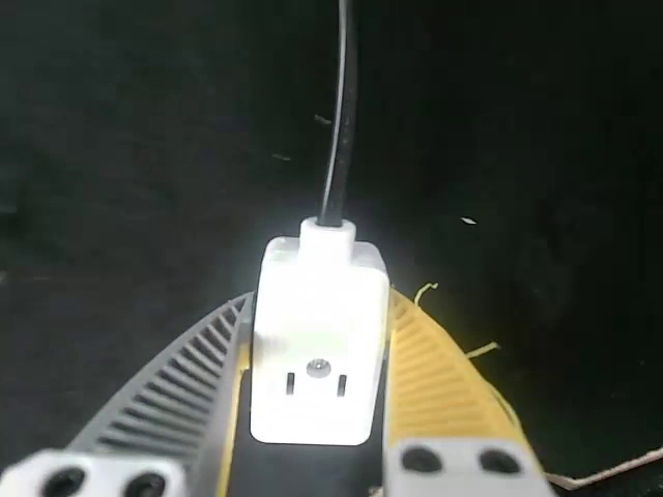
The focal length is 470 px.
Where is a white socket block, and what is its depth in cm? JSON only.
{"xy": [323, 289], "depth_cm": 11.3}
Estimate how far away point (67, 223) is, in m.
0.155
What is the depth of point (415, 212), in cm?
15.3
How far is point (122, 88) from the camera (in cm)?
14.2
